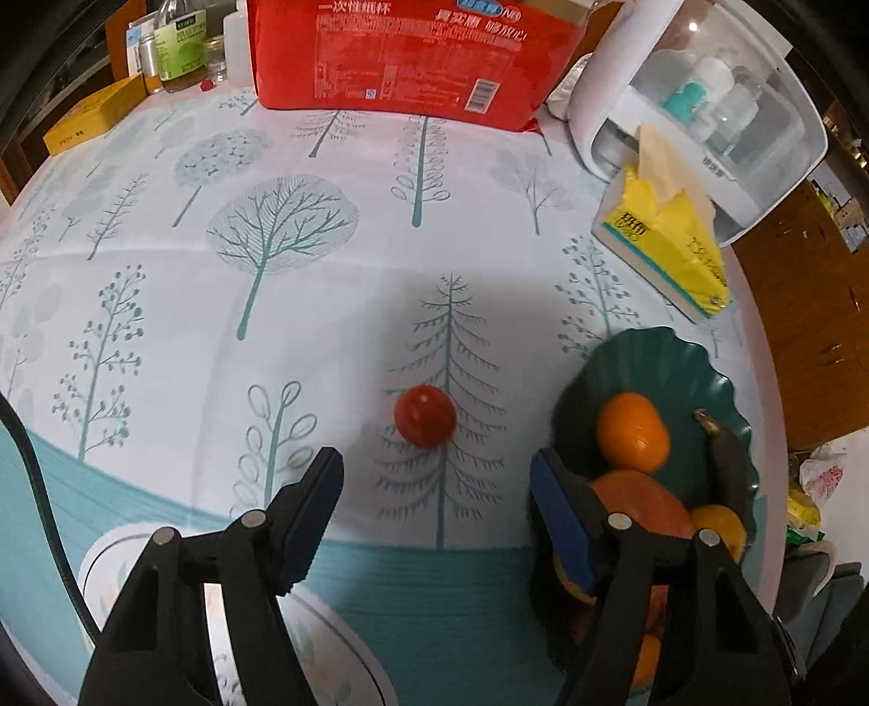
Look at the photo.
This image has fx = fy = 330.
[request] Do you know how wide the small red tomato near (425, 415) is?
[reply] 1.0 inches.
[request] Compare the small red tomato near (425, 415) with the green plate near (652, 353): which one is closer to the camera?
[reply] The small red tomato.
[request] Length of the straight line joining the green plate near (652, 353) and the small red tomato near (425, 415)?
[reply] 6.1 inches.
